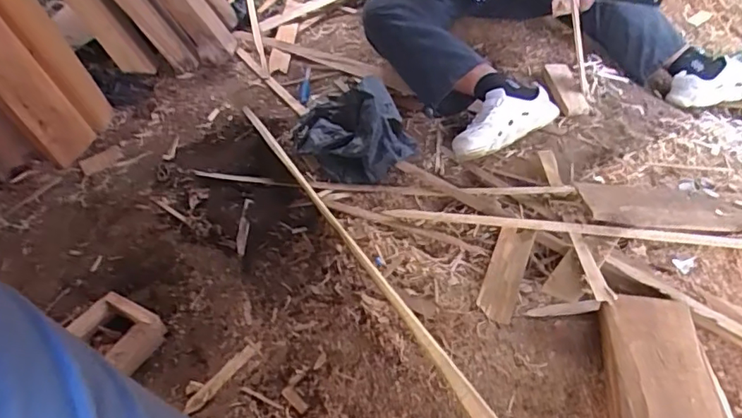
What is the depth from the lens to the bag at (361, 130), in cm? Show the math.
Opposite edges: (295, 151), (394, 101)
Real span parallel to the image plane ~ 23.8 cm
Apparent span = sqrt((394 - 295)**2 + (151 - 101)**2) = 111 px
Focal length ~ 550 px
Distance = focal length * real span / apparent span = 550 * 23.8 / 111 = 117.9 cm
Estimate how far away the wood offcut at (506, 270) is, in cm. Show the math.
Opposite edges: (520, 229), (490, 319)
Real span parallel to the image plane ~ 15.8 cm
Apparent span = sqrt((520 - 490)**2 + (319 - 229)**2) = 95 px
Distance = focal length * real span / apparent span = 550 * 15.8 / 95 = 91.5 cm
